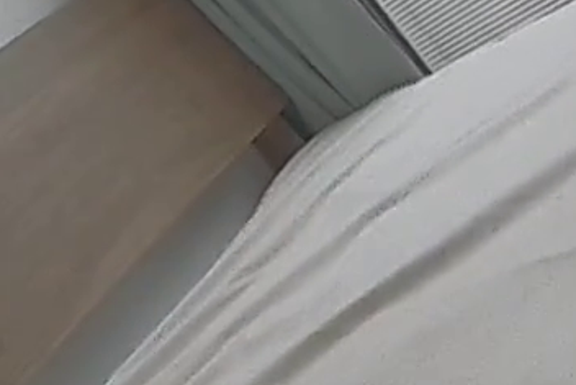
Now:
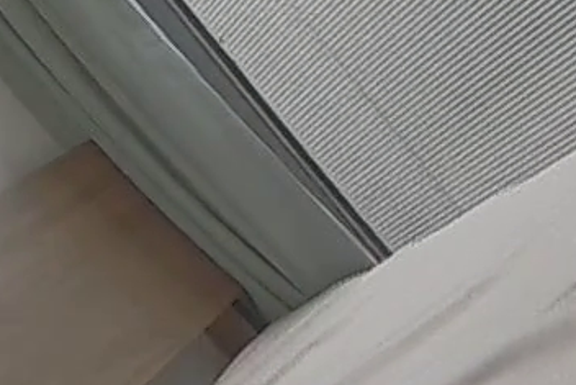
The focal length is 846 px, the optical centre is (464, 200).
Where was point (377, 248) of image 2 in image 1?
[419, 62]
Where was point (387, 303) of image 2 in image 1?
[454, 105]
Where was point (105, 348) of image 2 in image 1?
[170, 150]
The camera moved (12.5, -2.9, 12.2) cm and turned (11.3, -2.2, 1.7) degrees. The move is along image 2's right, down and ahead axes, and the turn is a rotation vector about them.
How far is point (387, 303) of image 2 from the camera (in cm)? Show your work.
Same point in image 1: (454, 105)
Lens distortion: small
With the camera's turn undone = (454, 105) rotated by (-11.3, 2.2, -1.7) degrees = (486, 272)
Disparity in x = 486 − 387 = 99 px
Pixels from centre = 486 − 464 = 22 px
Depth = (focal length × move right − pixels from centre × move ahead) / disparity = (846 × 12.5 − 22 × 12.2) / 99 = (10575 − 268.4) / 99 = 10306.6 / 99 = 104.1 cm
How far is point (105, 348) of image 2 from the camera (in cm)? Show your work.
Same point in image 1: (170, 150)
Lens distortion: too large to triangulate
Depth ≈ 126.5 cm
